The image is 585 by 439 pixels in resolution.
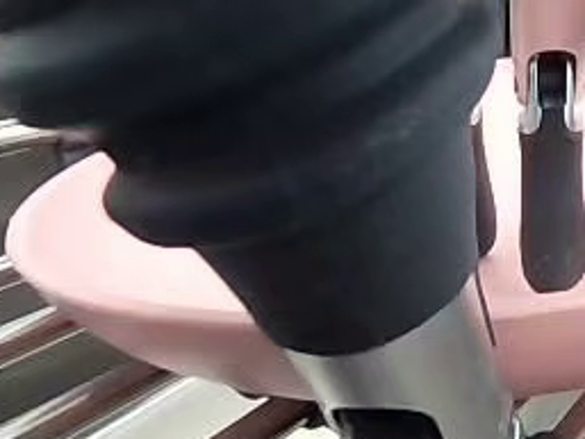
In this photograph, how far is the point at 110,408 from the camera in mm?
208

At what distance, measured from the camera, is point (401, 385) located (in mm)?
60

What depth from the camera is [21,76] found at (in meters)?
0.047

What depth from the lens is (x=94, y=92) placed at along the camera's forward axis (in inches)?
1.81

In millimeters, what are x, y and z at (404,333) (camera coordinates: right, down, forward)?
(9, 10, 57)

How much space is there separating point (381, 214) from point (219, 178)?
0.038ft

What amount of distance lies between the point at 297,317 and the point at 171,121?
19 millimetres

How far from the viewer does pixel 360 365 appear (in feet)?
0.195

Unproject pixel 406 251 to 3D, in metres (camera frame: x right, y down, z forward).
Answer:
(0.009, 0.003, 0.054)

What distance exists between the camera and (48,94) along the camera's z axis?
1.86 inches

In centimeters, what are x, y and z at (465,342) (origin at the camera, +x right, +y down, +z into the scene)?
(1.6, 1.1, 6.1)

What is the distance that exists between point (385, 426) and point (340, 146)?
0.031 meters

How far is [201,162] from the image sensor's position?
0.160 ft

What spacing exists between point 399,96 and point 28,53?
23 mm

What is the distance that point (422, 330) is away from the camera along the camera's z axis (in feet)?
0.187

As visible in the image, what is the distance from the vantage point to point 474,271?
59mm
